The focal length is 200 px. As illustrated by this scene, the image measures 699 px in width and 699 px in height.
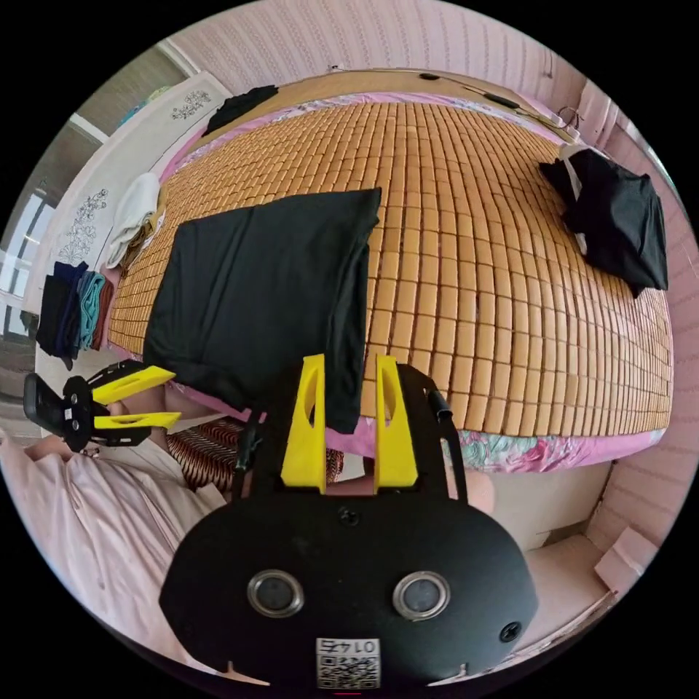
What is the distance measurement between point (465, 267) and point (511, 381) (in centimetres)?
18.3

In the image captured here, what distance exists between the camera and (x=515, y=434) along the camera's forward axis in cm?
22.7

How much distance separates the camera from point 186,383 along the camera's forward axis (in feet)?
1.191

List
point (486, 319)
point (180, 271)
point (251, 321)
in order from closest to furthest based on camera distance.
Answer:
point (486, 319) → point (251, 321) → point (180, 271)

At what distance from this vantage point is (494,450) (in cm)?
24.2

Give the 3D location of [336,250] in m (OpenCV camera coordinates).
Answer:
(-0.015, -0.156, 0.280)

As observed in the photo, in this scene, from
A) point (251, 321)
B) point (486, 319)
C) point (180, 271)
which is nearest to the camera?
point (486, 319)

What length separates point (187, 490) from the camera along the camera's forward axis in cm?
27.2

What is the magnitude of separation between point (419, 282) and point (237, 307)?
308 millimetres

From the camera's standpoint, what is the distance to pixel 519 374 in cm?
23.5

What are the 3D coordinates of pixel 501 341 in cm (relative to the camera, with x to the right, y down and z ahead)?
(22.2, -2.2, 24.6)

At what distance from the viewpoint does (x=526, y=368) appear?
23.4 centimetres

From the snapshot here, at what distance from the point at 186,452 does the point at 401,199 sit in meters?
0.709

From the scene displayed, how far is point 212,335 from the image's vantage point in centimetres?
34.0

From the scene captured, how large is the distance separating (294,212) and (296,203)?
0.080 feet

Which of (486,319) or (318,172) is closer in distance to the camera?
(486,319)

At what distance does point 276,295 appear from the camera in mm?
308

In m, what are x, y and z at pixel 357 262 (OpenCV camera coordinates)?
(0.015, -0.132, 0.272)

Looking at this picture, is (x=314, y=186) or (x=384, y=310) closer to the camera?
(x=384, y=310)

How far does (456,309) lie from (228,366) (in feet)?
1.245

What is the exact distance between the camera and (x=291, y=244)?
31.6 cm

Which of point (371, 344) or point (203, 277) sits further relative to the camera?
point (203, 277)

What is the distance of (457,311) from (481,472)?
262 mm
